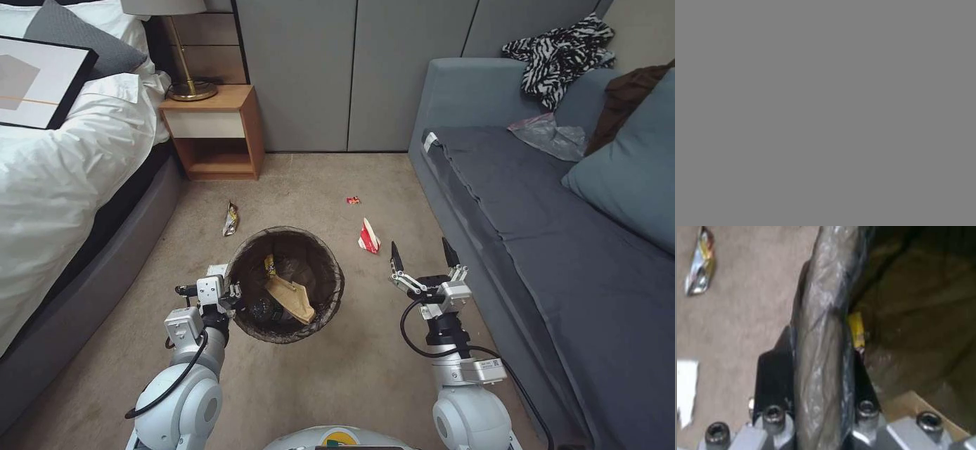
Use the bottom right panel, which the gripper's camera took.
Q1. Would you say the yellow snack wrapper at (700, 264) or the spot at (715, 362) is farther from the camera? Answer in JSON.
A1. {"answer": "yellow snack wrapper at (700, 264)"}

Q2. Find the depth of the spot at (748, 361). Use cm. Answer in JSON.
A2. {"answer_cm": 62.4}

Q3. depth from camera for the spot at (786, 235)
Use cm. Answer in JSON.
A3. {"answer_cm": 92.5}

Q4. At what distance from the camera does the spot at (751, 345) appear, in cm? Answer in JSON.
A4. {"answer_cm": 65.2}

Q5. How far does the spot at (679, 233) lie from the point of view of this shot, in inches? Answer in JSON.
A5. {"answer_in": 32.5}

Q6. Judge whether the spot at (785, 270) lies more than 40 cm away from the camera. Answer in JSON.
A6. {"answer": true}

